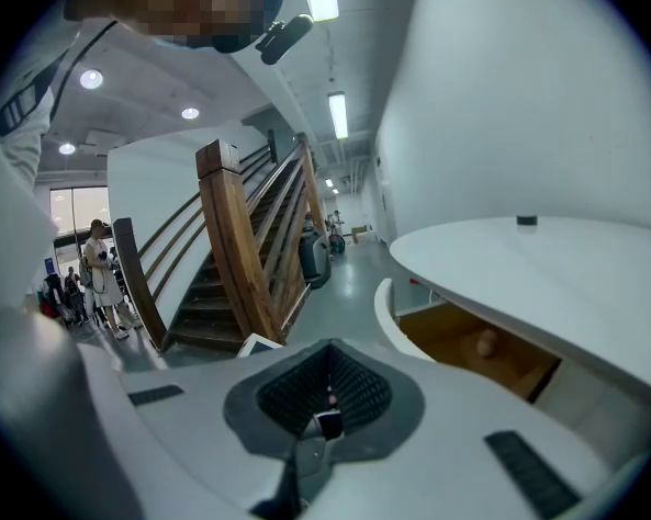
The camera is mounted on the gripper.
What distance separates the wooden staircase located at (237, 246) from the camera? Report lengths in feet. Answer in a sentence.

I'd estimate 2.3 feet.

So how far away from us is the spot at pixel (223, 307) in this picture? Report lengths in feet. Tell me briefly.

Looks like 4.2 feet.

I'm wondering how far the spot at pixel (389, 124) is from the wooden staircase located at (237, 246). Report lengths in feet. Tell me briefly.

About 7.5 feet, straight-line.

